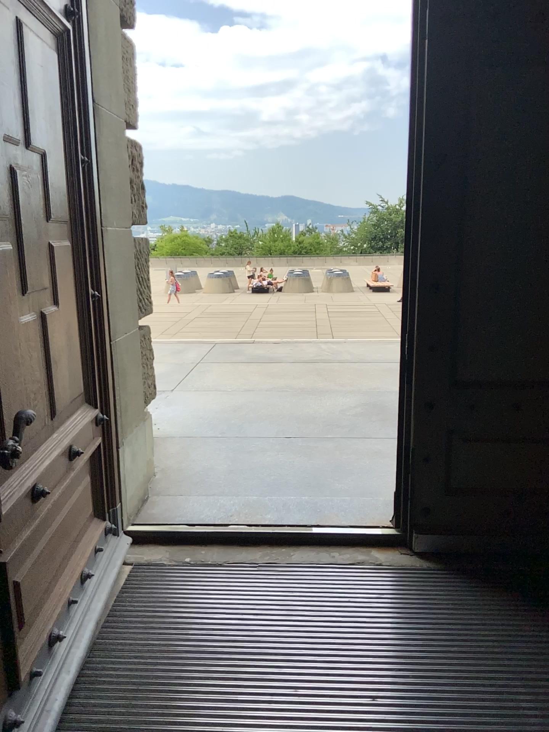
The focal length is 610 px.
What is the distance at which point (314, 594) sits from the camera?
98.8 inches

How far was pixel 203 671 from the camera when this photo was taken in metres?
2.07

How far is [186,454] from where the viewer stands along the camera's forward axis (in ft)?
13.2

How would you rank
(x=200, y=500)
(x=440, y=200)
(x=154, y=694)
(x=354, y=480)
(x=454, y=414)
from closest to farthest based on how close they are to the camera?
(x=154, y=694)
(x=440, y=200)
(x=454, y=414)
(x=200, y=500)
(x=354, y=480)

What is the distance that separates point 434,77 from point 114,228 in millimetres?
1502

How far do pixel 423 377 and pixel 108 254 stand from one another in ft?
4.88

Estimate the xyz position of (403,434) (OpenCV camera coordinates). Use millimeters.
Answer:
(581, 323, 2768)

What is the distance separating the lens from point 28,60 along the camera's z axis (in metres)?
1.86

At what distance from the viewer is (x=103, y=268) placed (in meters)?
2.58

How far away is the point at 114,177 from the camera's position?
9.00 ft

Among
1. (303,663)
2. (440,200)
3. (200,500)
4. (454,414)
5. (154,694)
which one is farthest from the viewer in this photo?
(200,500)

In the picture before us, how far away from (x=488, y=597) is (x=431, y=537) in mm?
394

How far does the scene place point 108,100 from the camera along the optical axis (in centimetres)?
263

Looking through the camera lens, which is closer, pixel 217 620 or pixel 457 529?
pixel 217 620

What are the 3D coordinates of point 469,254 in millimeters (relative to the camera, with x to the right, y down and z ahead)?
(817, -462, 2566)

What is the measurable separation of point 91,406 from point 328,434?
2.29 meters

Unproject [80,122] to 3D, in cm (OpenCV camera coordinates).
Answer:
(-74, -92, 231)

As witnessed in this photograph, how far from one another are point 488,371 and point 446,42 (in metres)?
1.36

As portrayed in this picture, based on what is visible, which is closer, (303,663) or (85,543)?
(303,663)

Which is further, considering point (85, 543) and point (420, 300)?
point (420, 300)

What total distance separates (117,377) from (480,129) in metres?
1.90

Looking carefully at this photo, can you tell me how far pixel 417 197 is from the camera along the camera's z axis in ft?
8.33

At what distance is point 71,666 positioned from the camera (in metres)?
1.98
